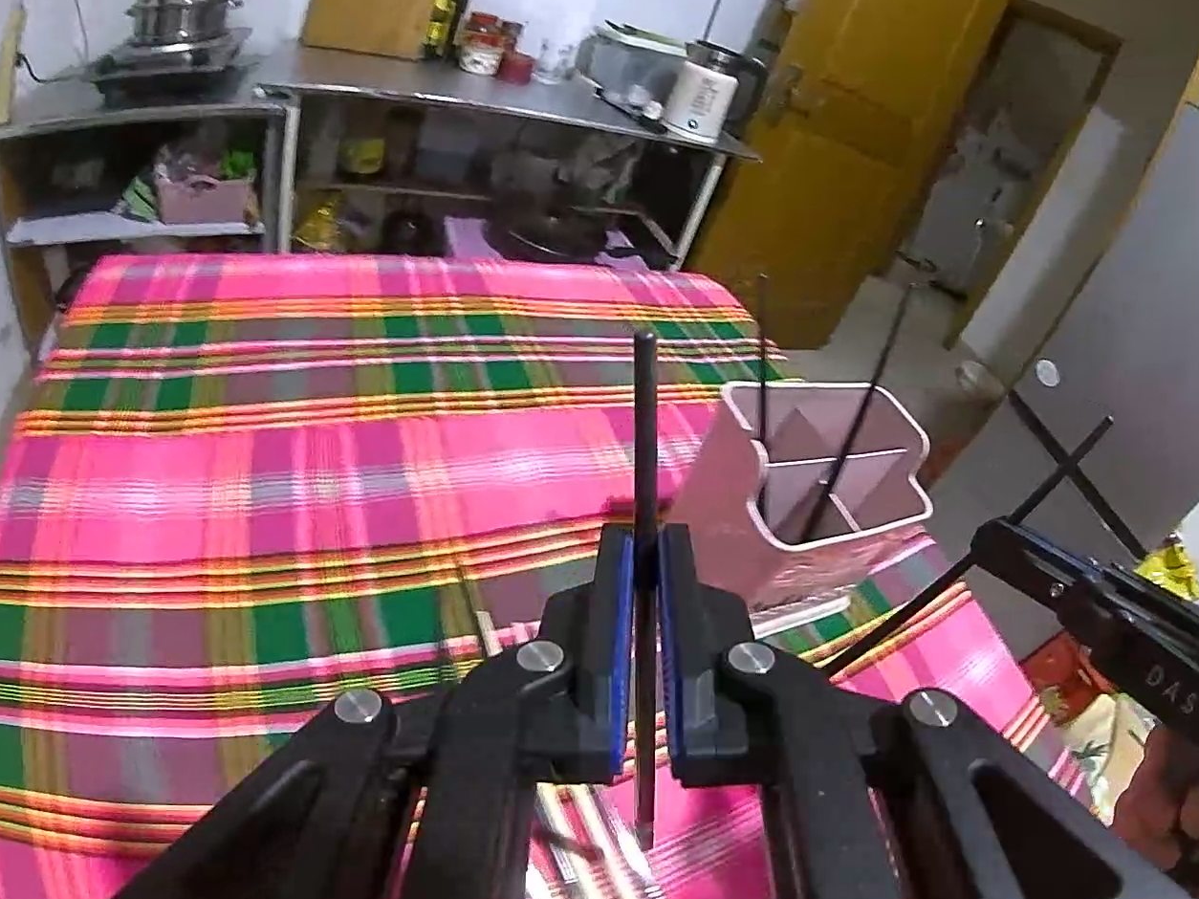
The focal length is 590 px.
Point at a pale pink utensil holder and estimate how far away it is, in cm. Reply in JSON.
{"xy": [876, 512], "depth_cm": 39.6}
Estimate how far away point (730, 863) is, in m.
0.24
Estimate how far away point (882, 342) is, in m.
2.65
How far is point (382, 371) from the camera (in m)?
0.43
